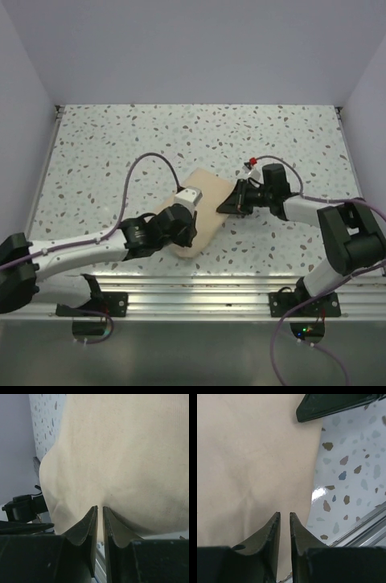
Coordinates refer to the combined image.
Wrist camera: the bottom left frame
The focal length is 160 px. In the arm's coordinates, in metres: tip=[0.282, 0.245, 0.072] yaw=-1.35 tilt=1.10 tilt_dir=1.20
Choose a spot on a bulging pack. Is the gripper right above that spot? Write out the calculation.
Bulging pack: at (141, 460)
Going straight down, the gripper lands at: (101, 509)
Gap right in the image: about 0.040 m
Gap up in the image: about 0.051 m
Image right, in the arm's axes = (cos(yaw), sin(yaw)) = (cos(-1.35), sin(-1.35)) = (0.219, -0.976)
Image up, in the arm's axes = (-sin(yaw), cos(yaw)) = (0.976, 0.219)
Move = gap right * image right + gap up * image up = 0.040 * (0.219, -0.976) + 0.051 * (0.976, 0.219) = (0.059, -0.028) m
Goal = tip + move = (0.282, 0.245) + (0.059, -0.028) = (0.341, 0.217) m
Distance to move = sqrt(0.059^2 + (-0.028)^2) = 0.065 m
Lined up (within 0.02 m)? 0.065 >= 0.02, so no
